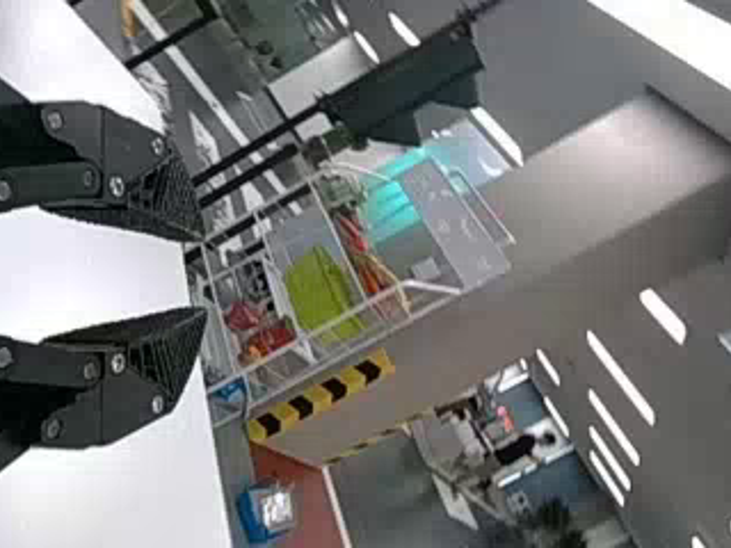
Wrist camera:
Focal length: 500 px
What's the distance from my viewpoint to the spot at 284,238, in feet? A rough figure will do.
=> Looks like 8 feet.
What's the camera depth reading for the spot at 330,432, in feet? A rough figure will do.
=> It's 9 feet away.
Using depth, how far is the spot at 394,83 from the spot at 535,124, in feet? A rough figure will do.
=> 8 feet or so.
